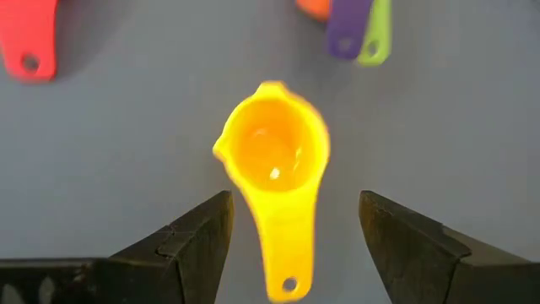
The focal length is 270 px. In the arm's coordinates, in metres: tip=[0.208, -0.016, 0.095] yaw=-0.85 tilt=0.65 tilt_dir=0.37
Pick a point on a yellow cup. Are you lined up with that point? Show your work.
Yellow cup: pixel (272, 143)
Where the gripper would land if lowered straight down: (265, 210)
Offset right in the image ≈ 0.014 m
Offset up in the image ≈ 0.054 m
Image right, in the arm's axes = (cos(yaw), sin(yaw)) = (cos(-0.85), sin(-0.85)) = (0.660, -0.751)
Image up, in the arm's axes = (-sin(yaw), cos(yaw)) = (0.751, 0.660)
Move = offset right * image right + offset up * image up = 0.014 * (0.660, -0.751) + 0.054 * (0.751, 0.660) = (0.050, 0.025) m
New position = tip + move = (0.208, -0.016) + (0.050, 0.025) = (0.258, 0.009) m
Distance to move = sqrt(0.050^2 + 0.025^2) = 0.056 m
Lined up (within 0.02 m)? 0.056 >= 0.02, so no
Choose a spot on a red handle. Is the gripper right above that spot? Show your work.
Red handle: pixel (27, 15)
Where the gripper would land if lowered straight down: (265, 210)
Offset right in the image ≈ -0.161 m
Offset up in the image ≈ 0.130 m
Image right, in the arm's axes = (cos(yaw), sin(yaw)) = (cos(-0.85), sin(-0.85)) = (0.660, -0.751)
Image up, in the arm's axes = (-sin(yaw), cos(yaw)) = (0.751, 0.660)
Move = offset right * image right + offset up * image up = -0.161 * (0.660, -0.751) + 0.130 * (0.751, 0.660) = (-0.009, 0.207) m
New position = tip + move = (0.208, -0.016) + (-0.009, 0.207) = (0.199, 0.191) m
Distance to move = sqrt((-0.009)^2 + 0.207^2) = 0.207 m
Lined up (within 0.02 m)? 0.207 >= 0.02, so no
